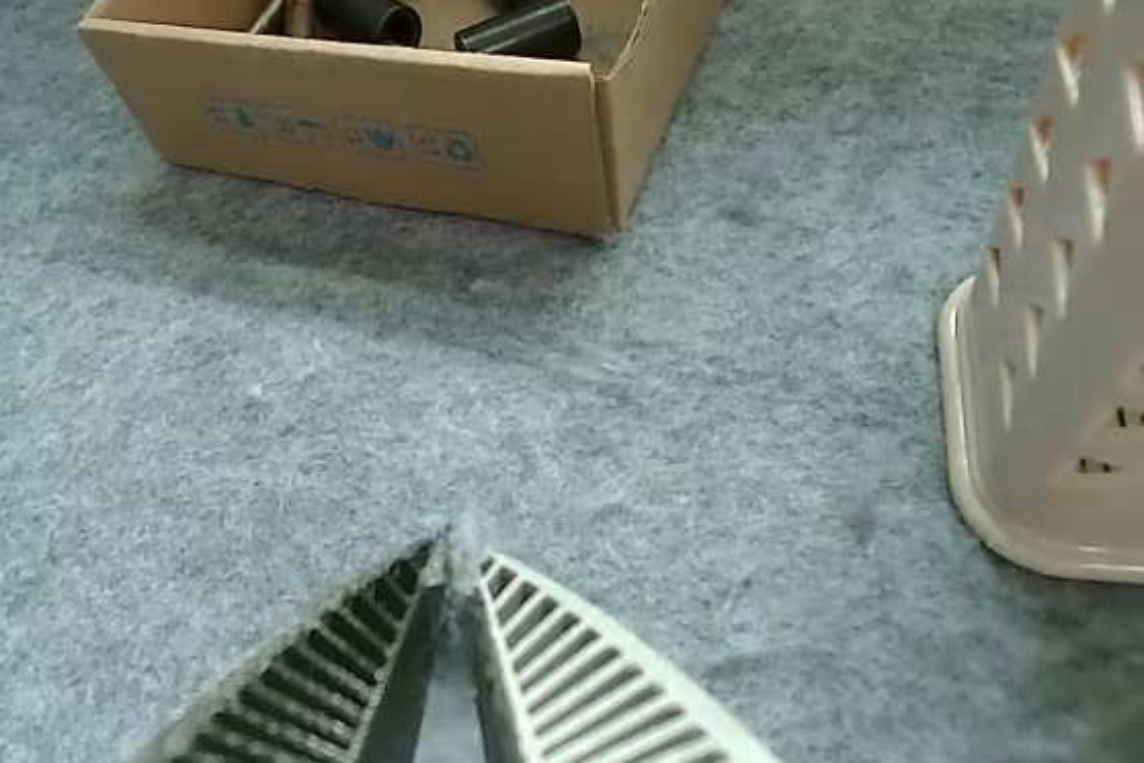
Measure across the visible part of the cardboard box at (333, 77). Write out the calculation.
Real span ≈ 16.1 cm
Edges: (109, 77), (689, 77)
Span in pixels = 689 − 109 = 580 px
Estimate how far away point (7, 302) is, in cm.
27.1
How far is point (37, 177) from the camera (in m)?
0.30
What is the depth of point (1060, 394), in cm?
14.4
